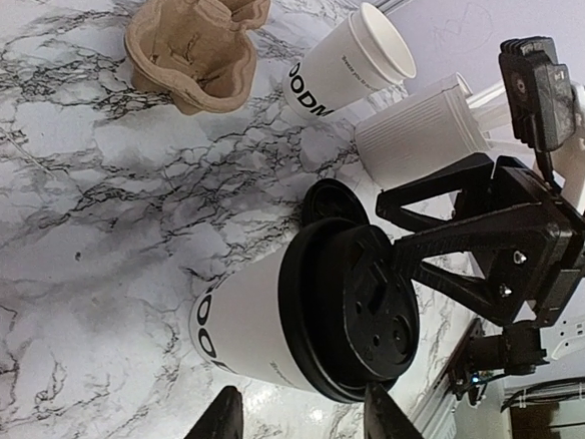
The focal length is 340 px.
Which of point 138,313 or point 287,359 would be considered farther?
point 138,313

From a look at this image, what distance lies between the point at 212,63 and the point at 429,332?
42.4 centimetres

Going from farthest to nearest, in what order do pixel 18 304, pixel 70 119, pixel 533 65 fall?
pixel 70 119, pixel 18 304, pixel 533 65

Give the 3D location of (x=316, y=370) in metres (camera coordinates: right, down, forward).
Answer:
(0.009, 0.059, 0.123)

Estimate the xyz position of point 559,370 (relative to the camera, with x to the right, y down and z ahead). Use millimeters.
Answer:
(631, 356, 572)

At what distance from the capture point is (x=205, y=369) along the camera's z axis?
206 mm

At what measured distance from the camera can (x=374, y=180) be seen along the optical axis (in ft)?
1.417

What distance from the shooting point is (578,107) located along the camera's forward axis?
11.4 centimetres

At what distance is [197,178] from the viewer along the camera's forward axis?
248mm

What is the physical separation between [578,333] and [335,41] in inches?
19.84

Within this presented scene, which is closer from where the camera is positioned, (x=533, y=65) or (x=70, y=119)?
(x=533, y=65)

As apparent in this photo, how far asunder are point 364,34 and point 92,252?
0.888ft

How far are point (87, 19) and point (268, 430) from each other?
1.163 feet

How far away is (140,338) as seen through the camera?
18.4 cm

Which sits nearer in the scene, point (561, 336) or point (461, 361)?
point (561, 336)

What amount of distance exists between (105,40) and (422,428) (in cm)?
54.1

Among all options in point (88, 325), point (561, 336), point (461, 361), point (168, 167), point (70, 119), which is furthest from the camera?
point (461, 361)

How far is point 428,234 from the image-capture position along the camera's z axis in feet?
0.492

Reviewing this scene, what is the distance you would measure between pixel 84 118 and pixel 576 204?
303 mm

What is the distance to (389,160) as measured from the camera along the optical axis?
1.328ft

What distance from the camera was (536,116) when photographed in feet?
0.407

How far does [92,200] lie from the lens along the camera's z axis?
0.615 feet

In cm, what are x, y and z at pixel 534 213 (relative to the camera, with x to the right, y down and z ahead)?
(11.2, -0.3, 13.0)
